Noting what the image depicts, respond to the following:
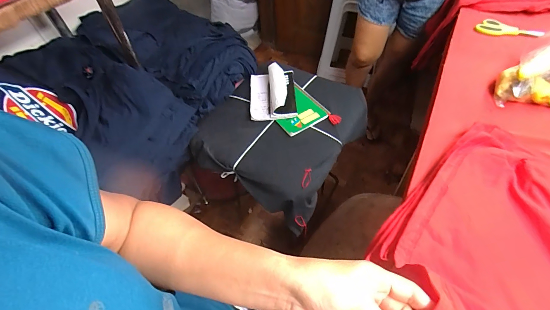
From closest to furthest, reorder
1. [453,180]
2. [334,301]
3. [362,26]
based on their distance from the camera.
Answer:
[334,301] < [453,180] < [362,26]

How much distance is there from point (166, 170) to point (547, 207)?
32.20 inches

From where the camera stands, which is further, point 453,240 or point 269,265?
point 453,240

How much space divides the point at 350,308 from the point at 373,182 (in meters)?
1.358

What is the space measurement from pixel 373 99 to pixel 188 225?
1.555m

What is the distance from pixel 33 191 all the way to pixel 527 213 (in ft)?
1.907

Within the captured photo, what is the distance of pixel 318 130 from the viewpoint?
2.672ft

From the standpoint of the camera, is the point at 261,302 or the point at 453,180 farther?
the point at 453,180

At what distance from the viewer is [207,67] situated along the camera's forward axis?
0.819 meters

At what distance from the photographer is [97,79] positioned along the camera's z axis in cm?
74.8

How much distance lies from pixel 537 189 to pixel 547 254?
3.94 inches

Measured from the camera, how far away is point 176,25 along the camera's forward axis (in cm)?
97.8

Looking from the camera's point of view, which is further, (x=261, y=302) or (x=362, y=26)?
(x=362, y=26)

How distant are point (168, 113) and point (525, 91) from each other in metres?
0.791

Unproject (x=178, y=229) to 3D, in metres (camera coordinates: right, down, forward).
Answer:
(-0.103, 0.079, 0.294)

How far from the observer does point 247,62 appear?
93.0 cm

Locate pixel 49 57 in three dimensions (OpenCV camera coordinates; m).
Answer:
(-0.613, -0.264, 0.753)

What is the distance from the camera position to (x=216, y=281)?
0.867 feet

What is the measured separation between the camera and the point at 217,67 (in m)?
0.833

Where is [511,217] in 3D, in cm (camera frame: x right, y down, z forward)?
(35.0, 9.2, 41.0)

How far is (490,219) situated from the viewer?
1.345ft

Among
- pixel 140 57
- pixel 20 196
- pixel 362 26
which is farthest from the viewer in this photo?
pixel 362 26

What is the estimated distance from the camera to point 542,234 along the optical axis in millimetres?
391
